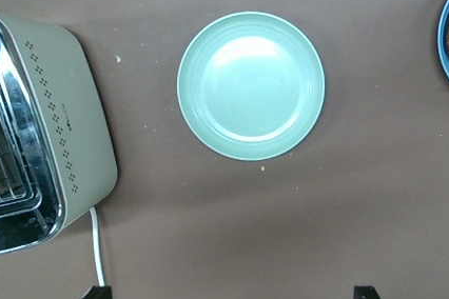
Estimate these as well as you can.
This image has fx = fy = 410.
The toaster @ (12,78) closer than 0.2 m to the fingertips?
Nope
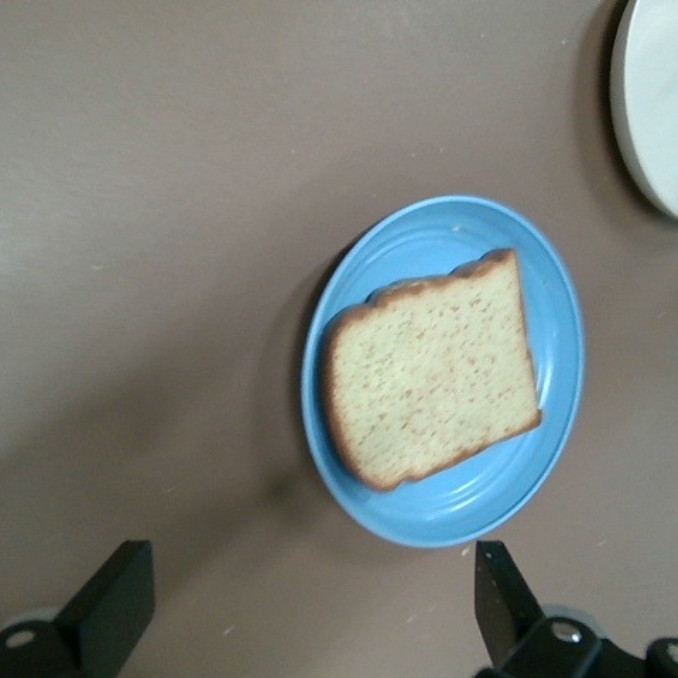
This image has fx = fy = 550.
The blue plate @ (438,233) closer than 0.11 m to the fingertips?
Nope
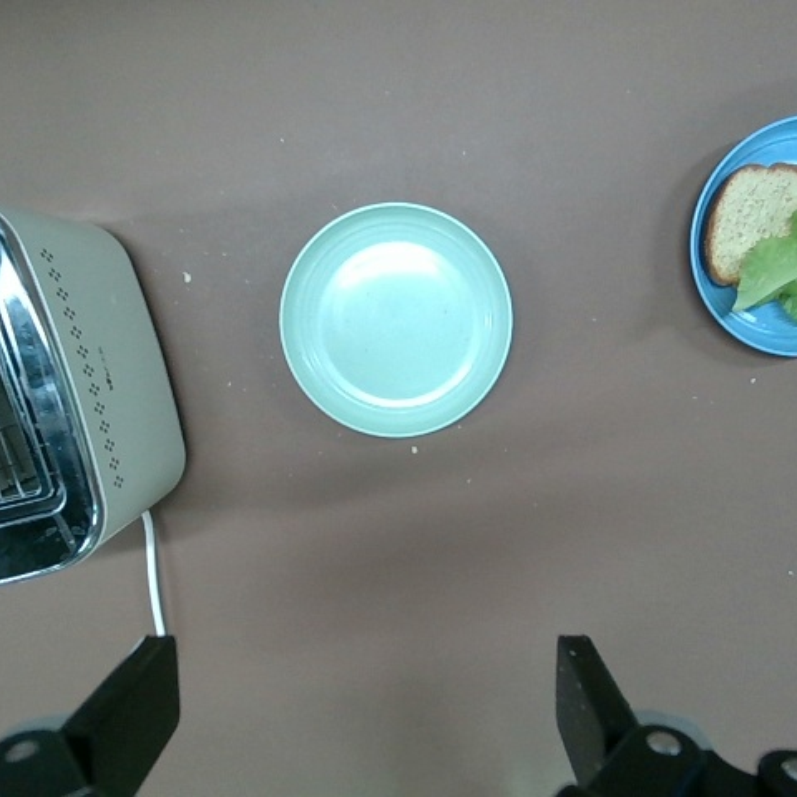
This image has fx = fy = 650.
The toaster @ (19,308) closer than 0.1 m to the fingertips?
Nope
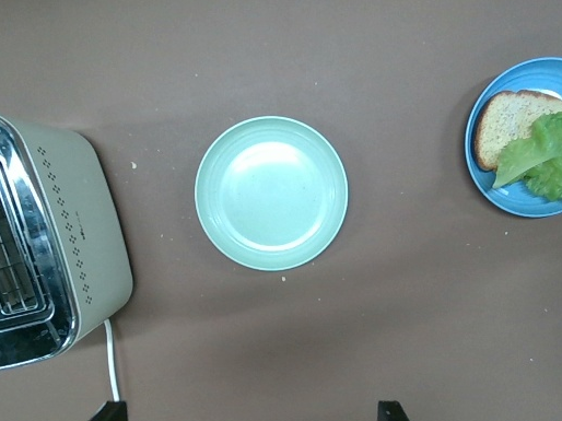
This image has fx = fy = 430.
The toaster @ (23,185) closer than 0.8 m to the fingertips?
Yep
